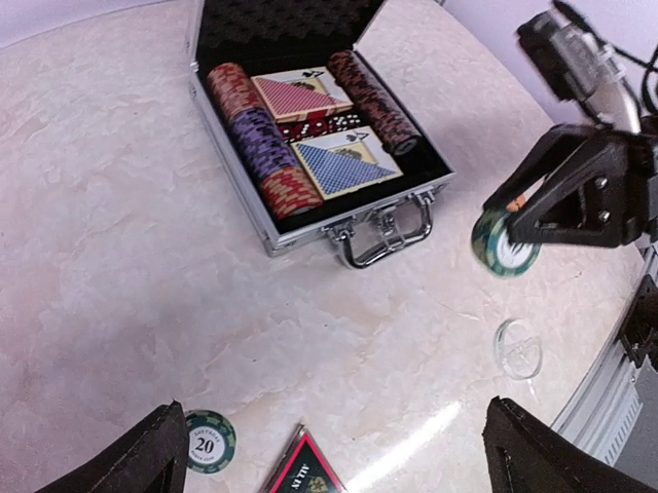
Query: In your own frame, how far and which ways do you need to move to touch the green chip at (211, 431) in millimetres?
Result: left 79, down 114, forward 73
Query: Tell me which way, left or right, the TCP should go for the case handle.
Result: right
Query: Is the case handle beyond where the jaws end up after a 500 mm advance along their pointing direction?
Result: no
